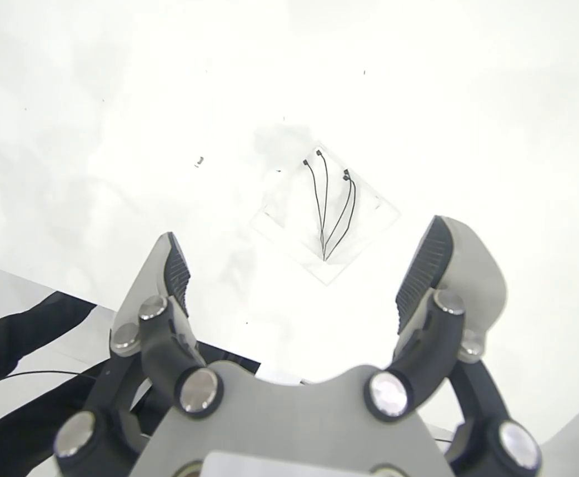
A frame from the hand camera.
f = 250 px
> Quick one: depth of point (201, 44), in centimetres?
19.7cm
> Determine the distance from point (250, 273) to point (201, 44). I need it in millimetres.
220mm
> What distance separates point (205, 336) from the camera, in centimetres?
31.4cm
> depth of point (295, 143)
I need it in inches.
8.7in
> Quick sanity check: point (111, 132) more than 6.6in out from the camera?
Yes
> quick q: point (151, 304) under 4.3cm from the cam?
No
